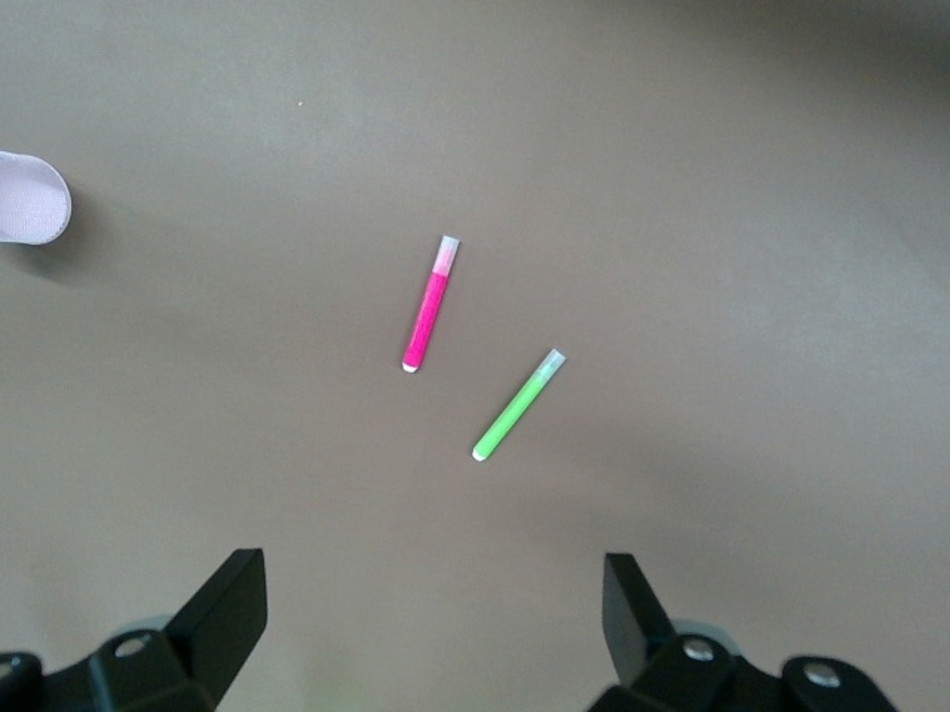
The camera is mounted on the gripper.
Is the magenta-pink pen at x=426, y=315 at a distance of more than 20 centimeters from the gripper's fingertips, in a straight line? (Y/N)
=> Y
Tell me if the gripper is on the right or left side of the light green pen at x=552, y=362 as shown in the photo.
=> left
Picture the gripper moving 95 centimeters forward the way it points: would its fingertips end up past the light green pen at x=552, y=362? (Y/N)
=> Y
